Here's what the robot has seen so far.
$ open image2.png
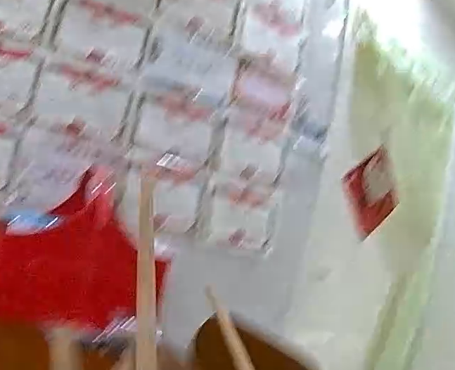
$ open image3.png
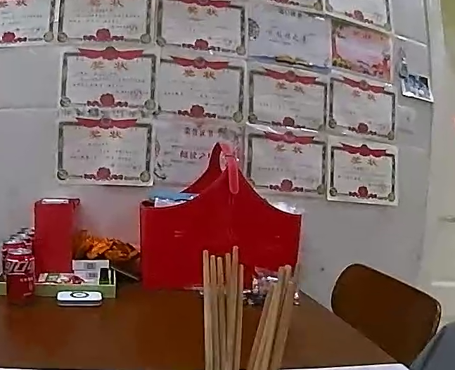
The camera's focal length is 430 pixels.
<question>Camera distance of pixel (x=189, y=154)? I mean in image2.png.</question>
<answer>The distance between the lens and pixel (x=189, y=154) is 1.25 m.</answer>
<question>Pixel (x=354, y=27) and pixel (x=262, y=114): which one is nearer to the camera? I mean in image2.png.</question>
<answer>Between pixel (x=354, y=27) and pixel (x=262, y=114), the one that comes first in depth is pixel (x=262, y=114).</answer>
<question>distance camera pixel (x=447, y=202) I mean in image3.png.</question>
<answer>In camera coordinates, pixel (x=447, y=202) has a depth of 1.61 m.</answer>
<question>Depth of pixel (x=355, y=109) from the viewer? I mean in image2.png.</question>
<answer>The distance between the camera and pixel (x=355, y=109) comes out to 1.66 m.</answer>
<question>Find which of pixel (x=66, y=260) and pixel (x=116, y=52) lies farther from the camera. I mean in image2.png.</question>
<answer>Depth comparison of pixel (x=66, y=260) and pixel (x=116, y=52): the farther is pixel (x=116, y=52).</answer>
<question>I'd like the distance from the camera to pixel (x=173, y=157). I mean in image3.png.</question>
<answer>The camera sees pixel (x=173, y=157) at a depth of 1.23 m.</answer>
